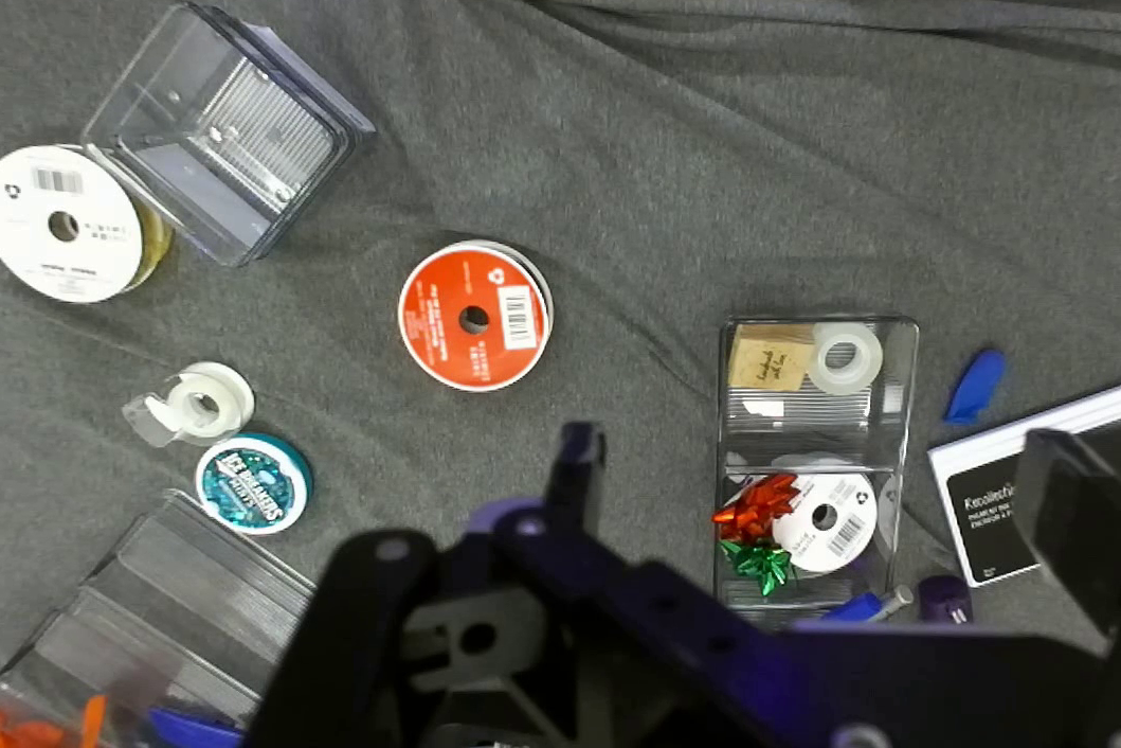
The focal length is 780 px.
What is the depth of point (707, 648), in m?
0.08
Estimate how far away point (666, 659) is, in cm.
8.2
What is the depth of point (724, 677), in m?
0.08
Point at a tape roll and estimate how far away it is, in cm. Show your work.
Location: (839, 380)
Endpoints: (845, 322), (845, 394)
Span in pixels = 394 − 322 = 72 px
Actual span ≈ 5.3 cm
Depth = focal length × actual span / span in pixels = 780 × 5.3 / 72 = 57.4 cm
